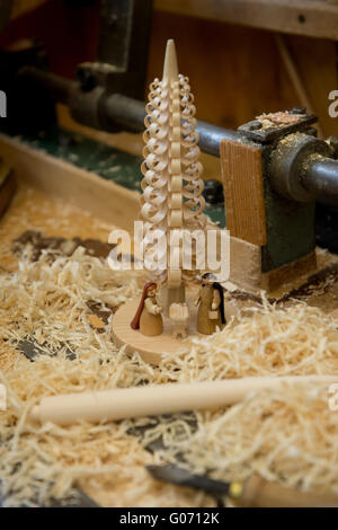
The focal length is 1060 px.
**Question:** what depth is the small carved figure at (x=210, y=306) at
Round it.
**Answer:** ~29 in.

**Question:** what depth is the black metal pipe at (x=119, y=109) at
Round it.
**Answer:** ~39 in.

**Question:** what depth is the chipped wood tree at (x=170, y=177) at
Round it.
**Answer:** ~28 in.

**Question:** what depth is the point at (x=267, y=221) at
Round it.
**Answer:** ~32 in.

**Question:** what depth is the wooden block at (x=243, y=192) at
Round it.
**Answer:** ~32 in.

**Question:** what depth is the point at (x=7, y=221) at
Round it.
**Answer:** ~40 in.

